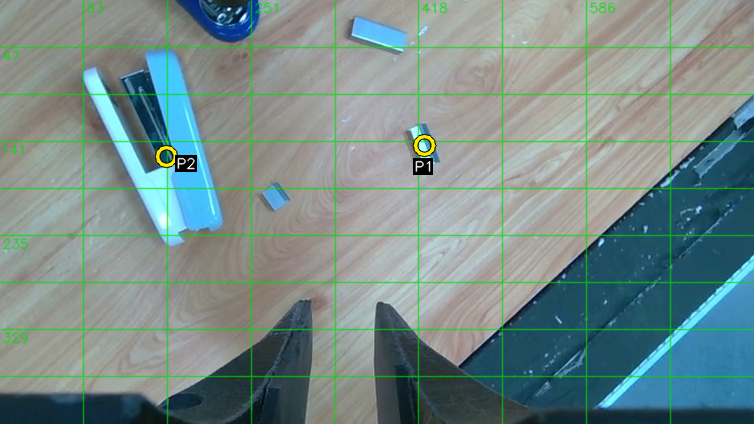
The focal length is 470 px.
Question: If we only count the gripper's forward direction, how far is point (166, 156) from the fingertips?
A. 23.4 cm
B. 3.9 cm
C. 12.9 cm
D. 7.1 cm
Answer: C

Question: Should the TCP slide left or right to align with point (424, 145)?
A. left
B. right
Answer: B

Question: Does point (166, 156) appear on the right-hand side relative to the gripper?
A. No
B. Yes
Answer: A

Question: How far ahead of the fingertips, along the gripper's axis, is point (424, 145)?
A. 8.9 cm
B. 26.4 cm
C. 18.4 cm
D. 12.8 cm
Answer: C

